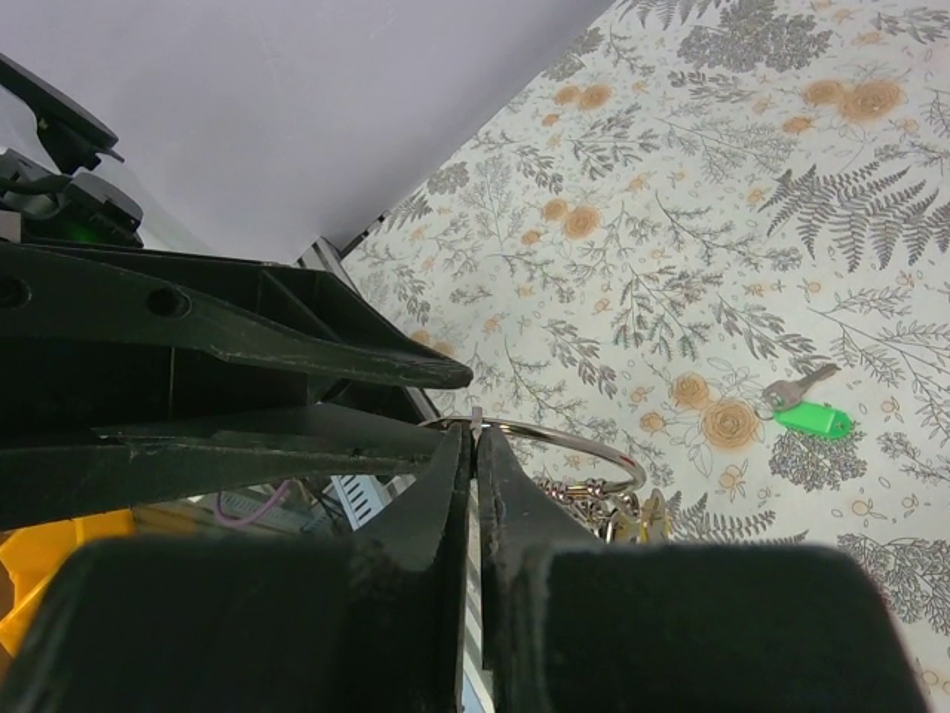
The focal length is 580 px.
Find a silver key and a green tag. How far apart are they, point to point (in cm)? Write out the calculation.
Silver key: at (783, 394), depth ≈ 41.8 cm
Green tag: at (826, 422), depth ≈ 39.4 cm
Offset in the image plane ≈ 2.5 cm
Depth offset = 41.8 - 39.4 = 2.4 cm
Total distance = √(offset in the image plane² + depth offset²) = √(2.5² + 2.4²) = 3.5 cm
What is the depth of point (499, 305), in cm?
59.4
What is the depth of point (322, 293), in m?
0.199
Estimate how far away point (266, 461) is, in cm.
15.4
